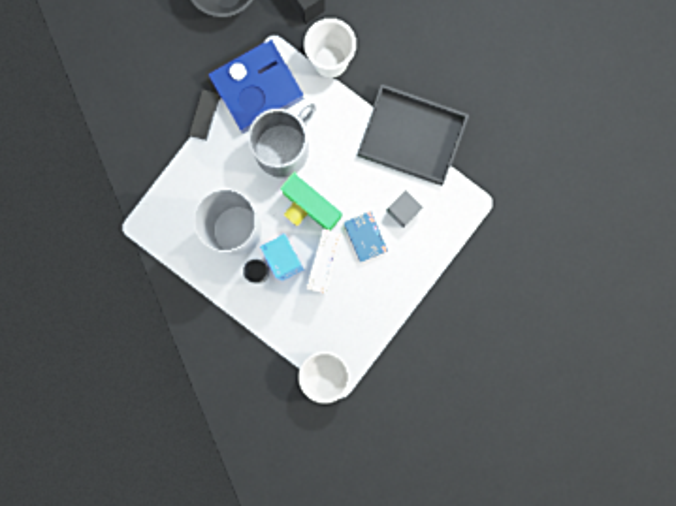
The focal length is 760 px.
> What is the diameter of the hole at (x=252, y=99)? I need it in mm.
41
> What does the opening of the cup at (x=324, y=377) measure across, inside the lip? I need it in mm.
68
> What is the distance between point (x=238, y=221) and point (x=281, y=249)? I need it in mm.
145
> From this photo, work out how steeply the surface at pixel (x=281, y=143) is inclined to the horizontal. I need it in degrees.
0
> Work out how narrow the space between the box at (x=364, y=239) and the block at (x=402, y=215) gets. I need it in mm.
21
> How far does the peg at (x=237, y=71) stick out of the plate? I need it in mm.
7
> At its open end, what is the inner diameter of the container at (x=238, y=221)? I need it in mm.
82
